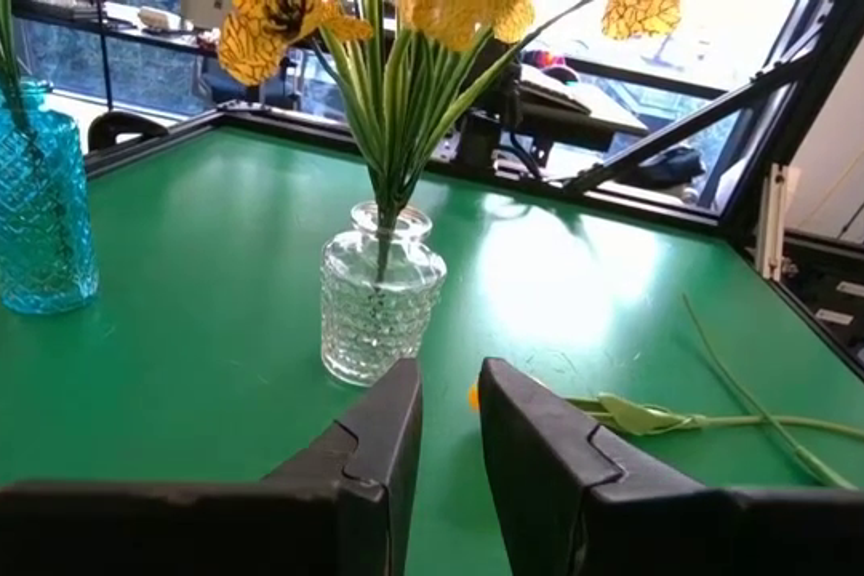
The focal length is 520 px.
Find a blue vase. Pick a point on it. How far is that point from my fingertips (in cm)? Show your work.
Where the fingertips would meet: pixel (451, 385), depth ≈ 11.0 cm
Blue vase: pixel (20, 136), depth ≈ 27.9 cm
Forward = object depth - fingertip depth = 27.9 - 11.0 = 16.9 cm
Right of the fingertips ≈ -21.9 cm
Down from the fingertips ≈ -10.5 cm
Straight-line distance = √(forward² + right² + down²) = √(16.9² + (-21.9)² + (-10.5)²) = 29.6 cm
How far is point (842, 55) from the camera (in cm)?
60.0
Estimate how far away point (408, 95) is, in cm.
22.7
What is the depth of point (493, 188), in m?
0.735
